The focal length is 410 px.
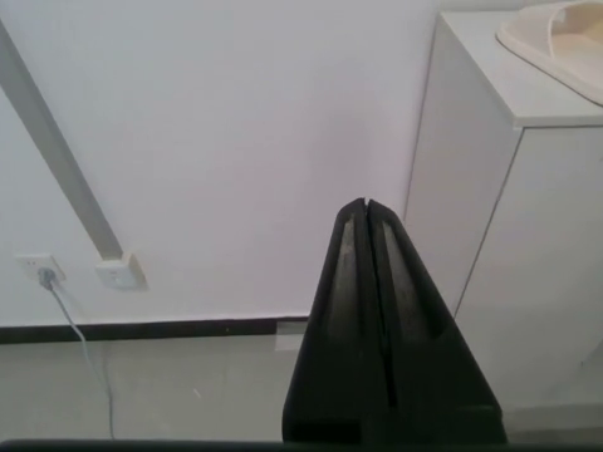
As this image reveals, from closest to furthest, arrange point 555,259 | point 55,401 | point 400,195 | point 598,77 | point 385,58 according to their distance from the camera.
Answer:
point 598,77 < point 555,259 < point 385,58 < point 400,195 < point 55,401

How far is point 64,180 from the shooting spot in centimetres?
58.9

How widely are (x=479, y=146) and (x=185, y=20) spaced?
1.145 feet

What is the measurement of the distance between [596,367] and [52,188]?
0.961 meters

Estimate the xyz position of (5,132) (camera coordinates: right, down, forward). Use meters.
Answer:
(-0.385, -0.122, 0.556)

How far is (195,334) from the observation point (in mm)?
870

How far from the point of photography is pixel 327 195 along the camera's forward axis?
0.632m

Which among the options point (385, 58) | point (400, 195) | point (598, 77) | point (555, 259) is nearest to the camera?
point (598, 77)

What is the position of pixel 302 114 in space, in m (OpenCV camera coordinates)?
(0.001, -0.148, 0.545)

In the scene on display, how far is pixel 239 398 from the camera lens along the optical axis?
0.802 metres

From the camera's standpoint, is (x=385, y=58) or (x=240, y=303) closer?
(x=385, y=58)

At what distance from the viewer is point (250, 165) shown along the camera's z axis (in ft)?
1.948

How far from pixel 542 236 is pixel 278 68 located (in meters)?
0.354

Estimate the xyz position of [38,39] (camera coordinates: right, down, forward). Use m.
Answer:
(-0.296, -0.211, 0.479)

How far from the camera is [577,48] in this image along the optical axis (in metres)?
0.318

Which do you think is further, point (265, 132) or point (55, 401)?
point (55, 401)

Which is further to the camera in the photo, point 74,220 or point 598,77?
point 74,220

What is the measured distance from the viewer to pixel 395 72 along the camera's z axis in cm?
50.5

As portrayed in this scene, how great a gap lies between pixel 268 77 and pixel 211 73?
0.224 ft

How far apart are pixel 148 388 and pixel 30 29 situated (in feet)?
2.114

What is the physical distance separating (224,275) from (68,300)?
12.21 inches

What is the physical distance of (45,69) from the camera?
1.644 ft

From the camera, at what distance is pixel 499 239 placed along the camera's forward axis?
35.1cm
